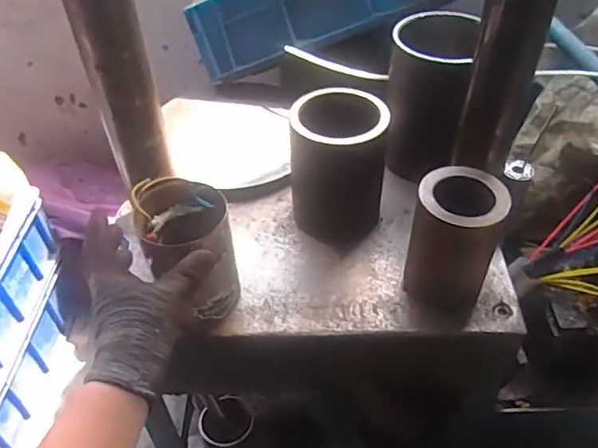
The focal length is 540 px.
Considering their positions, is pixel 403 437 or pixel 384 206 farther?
pixel 403 437

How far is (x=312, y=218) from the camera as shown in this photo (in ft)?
2.175

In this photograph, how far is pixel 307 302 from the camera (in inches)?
23.90

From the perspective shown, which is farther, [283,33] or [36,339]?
[36,339]

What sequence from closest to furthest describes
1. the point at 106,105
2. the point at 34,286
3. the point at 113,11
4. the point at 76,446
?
the point at 76,446 → the point at 113,11 → the point at 106,105 → the point at 34,286

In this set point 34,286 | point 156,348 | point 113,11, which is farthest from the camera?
point 34,286

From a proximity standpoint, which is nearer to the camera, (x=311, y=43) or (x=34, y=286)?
(x=311, y=43)

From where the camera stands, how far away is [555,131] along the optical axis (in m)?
0.816

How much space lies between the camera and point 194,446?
90.1cm

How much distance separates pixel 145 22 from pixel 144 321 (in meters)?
0.852

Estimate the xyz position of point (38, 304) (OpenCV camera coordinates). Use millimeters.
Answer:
(-475, 147, 987)

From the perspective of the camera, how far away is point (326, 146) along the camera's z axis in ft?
1.926

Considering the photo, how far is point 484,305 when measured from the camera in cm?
60.0

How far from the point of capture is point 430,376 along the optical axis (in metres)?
0.866

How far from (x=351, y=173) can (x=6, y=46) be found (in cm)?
94.2

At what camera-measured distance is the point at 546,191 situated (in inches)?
31.24

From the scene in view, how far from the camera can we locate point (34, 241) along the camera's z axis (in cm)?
100.3

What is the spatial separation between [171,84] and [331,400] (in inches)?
30.10

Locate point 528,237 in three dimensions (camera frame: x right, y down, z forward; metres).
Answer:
(0.352, 0.021, 0.821)

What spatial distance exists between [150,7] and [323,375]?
792mm

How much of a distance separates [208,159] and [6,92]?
702 millimetres

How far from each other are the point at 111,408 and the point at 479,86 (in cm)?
46.4

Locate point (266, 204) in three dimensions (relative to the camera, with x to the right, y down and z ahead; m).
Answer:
(-0.042, -0.026, 0.724)
